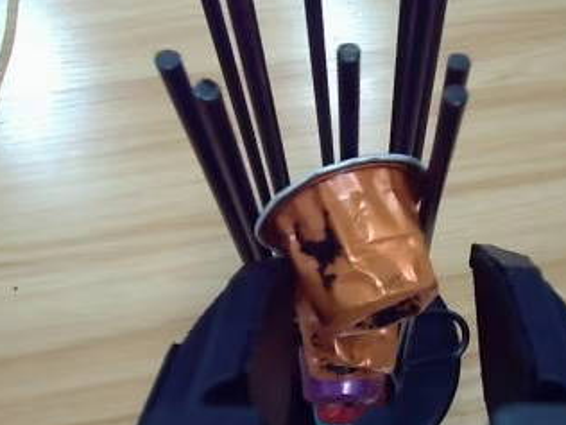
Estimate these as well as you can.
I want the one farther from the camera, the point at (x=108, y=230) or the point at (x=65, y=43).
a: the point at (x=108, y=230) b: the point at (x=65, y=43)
b: the point at (x=65, y=43)
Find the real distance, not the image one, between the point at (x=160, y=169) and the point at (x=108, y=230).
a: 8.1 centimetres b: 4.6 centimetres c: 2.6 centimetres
b: 4.6 centimetres
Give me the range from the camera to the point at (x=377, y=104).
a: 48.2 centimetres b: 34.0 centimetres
b: 34.0 centimetres
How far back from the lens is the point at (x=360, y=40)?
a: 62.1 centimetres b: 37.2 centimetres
b: 37.2 centimetres
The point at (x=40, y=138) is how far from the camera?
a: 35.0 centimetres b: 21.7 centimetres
a: 35.0 centimetres
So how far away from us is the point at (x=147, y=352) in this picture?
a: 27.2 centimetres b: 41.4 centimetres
a: 27.2 centimetres
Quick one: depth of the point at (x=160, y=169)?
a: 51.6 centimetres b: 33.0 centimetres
b: 33.0 centimetres
